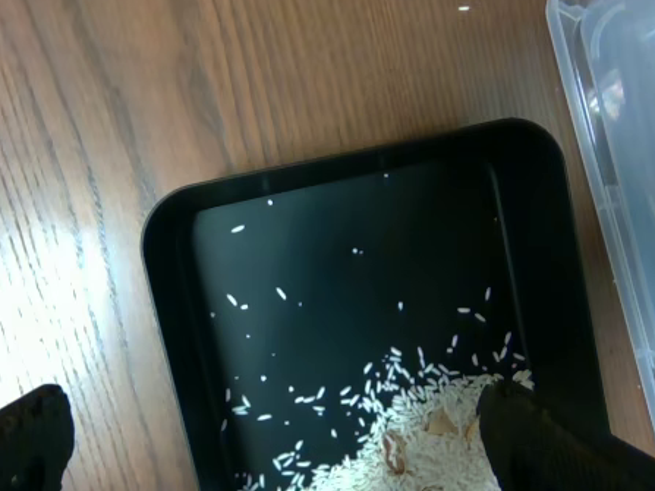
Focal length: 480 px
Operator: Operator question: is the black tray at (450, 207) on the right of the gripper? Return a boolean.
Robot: true
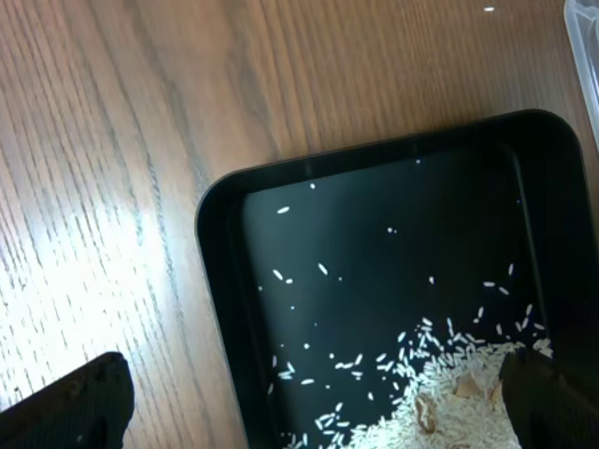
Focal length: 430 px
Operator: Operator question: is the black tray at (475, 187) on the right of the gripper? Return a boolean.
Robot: true
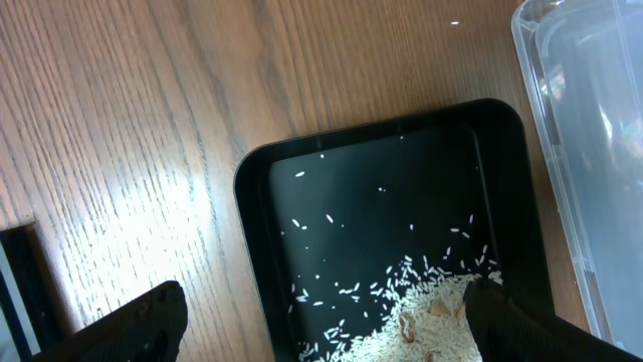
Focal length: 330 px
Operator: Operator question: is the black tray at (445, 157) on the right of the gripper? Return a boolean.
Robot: true
